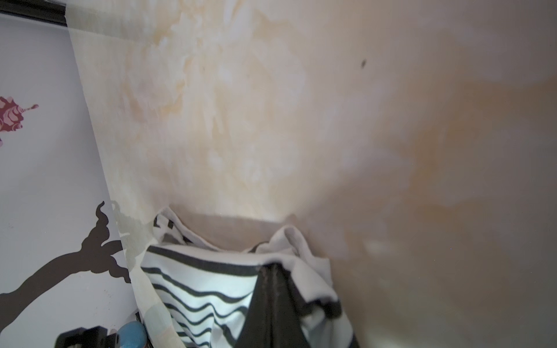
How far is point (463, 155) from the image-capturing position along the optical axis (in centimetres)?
5.2

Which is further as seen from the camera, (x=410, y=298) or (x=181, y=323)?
(x=181, y=323)

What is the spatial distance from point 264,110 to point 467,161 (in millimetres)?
74

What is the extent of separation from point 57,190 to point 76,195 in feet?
0.114

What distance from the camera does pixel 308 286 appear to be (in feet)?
0.259

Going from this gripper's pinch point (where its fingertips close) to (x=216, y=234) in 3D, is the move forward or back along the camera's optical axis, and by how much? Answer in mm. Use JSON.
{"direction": "forward", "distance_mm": 57}

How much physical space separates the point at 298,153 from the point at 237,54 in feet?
0.189

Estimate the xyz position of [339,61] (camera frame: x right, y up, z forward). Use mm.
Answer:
(24, 34, 68)

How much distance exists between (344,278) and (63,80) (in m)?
0.648

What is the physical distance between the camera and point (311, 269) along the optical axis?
0.281 feet

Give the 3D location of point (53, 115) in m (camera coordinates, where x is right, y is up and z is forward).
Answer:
(-0.482, 0.104, 0.431)

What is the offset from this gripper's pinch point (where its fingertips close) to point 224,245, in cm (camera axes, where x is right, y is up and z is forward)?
(-3.4, -0.5, 5.3)

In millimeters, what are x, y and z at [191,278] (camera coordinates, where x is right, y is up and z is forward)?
(-60, -79, 146)

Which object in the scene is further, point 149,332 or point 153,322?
point 149,332

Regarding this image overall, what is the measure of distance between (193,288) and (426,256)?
0.151 m

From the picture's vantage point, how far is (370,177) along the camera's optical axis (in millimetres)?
69

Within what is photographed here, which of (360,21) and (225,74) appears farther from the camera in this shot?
(225,74)

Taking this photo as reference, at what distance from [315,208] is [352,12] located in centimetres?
6.8

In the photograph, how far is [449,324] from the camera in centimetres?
6.1

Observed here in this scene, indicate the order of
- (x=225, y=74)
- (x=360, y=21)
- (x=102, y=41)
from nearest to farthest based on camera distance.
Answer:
(x=360, y=21) < (x=225, y=74) < (x=102, y=41)

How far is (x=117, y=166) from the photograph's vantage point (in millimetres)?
338

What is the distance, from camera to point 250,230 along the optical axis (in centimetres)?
12.2

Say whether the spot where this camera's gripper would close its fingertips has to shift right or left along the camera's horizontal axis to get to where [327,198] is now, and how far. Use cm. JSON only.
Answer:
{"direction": "right", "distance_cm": 2.4}

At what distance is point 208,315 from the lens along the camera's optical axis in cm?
15.1

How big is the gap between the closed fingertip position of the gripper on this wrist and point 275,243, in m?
0.015

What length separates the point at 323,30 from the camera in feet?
0.228

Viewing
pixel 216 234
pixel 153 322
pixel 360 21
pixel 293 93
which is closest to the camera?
pixel 360 21
